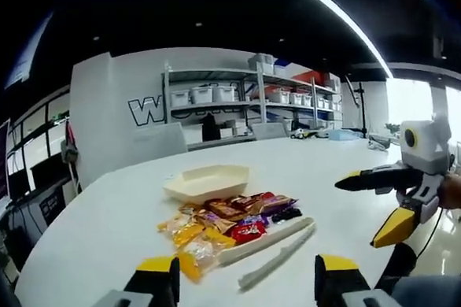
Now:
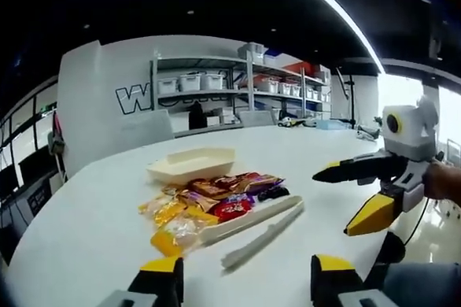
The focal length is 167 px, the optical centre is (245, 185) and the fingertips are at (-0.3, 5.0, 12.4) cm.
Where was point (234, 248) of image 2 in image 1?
[250, 270]
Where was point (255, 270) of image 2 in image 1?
[268, 289]
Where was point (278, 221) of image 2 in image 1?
[290, 244]
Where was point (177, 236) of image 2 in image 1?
[197, 258]
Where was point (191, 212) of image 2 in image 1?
[209, 234]
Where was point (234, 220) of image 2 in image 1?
[250, 242]
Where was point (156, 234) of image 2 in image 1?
[177, 255]
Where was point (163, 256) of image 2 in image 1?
[184, 275]
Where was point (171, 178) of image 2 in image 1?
[188, 198]
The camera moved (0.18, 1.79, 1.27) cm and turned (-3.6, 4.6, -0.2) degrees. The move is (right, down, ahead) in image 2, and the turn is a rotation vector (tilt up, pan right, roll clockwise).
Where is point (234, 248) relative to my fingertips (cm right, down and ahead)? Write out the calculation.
In image 1: (250, 270)
Lens distortion: small
Without the rotation = (250, 270) rotated by (3.6, -4.6, 0.2) degrees = (236, 257)
Parallax in y = 257 - 248 = 9 px, too small to triangulate
Depth by eye ≈ 15.9 cm
Right of the camera ≈ -1.1 cm
Down from the camera ≈ 6.3 cm
Offset = (right, down, depth) - fingertips = (-1.1, 6.3, 15.9) - (-0.3, 5.0, 12.4) = (-0.8, 1.3, 3.5) cm
If I closed now, would that point be between the fingertips? no
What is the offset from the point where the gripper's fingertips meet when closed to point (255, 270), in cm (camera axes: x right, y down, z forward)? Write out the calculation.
In image 1: (268, 289)
Lens distortion: too large to triangulate
Depth by eye ≈ 13.3 cm
Right of the camera ≈ 0.8 cm
Down from the camera ≈ 7.5 cm
Offset = (right, down, depth) - fingertips = (0.8, 7.5, 13.3) - (-0.3, 5.0, 12.4) = (1.1, 2.5, 0.9) cm
If I closed now, would that point be between the fingertips? no
